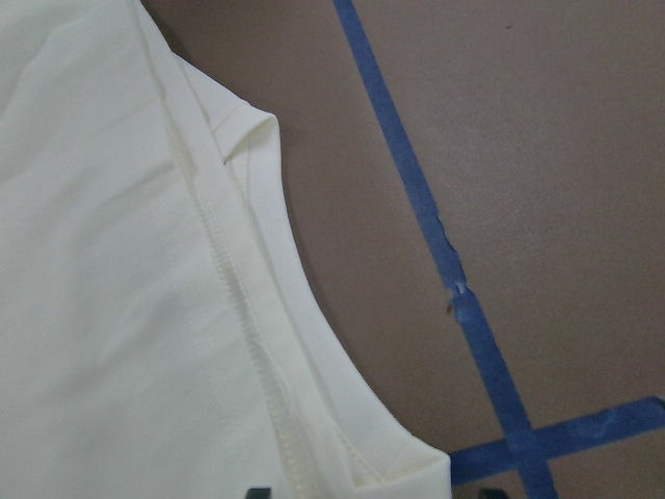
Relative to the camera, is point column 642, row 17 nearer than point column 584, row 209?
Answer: no
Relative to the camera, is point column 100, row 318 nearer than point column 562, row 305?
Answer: no
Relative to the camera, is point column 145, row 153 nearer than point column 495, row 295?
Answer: no
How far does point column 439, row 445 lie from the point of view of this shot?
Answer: 16.7 cm
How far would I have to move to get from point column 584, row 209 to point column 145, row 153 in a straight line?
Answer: 20.8 cm
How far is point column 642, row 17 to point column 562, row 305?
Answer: 15.9 cm
